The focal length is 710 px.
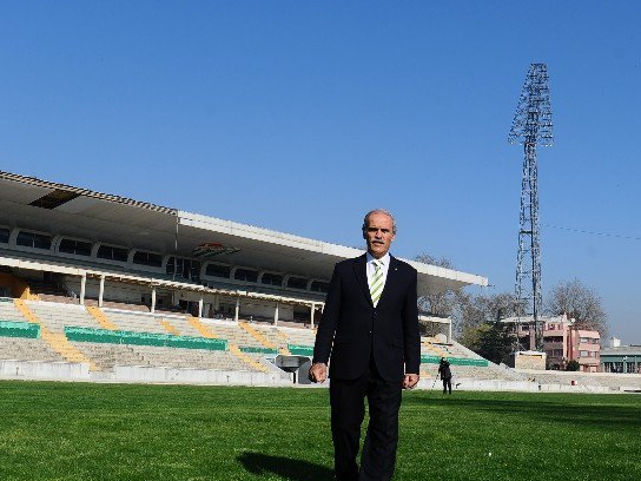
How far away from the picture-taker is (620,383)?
201 feet

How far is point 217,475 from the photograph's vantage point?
555cm

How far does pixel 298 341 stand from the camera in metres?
55.1

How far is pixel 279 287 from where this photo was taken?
66090mm

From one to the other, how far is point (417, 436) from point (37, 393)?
40.4 feet

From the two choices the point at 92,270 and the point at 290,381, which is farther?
the point at 92,270

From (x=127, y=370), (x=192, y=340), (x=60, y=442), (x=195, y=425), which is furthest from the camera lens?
(x=192, y=340)

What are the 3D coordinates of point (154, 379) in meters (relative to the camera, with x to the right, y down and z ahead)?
(-8.40, 7.11, 36.50)

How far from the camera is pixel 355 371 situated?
4923 millimetres

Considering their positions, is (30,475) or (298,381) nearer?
(30,475)

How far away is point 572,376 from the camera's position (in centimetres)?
6527

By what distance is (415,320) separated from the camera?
197 inches

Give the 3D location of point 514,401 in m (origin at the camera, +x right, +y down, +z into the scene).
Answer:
(7.17, 5.96, 25.60)

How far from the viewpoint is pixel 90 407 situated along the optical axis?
13181mm

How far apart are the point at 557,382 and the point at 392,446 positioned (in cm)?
6333

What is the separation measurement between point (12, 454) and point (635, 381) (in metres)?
64.1

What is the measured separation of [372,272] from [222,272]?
58.1 meters

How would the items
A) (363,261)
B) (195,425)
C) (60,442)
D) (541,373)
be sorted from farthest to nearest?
(541,373) > (195,425) > (60,442) > (363,261)

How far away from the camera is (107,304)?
166 feet

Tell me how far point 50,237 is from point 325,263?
23375 mm

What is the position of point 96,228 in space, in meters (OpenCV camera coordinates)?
(-16.01, -0.80, 52.19)

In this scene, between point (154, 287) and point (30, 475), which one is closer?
point (30, 475)

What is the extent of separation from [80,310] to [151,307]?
745 cm
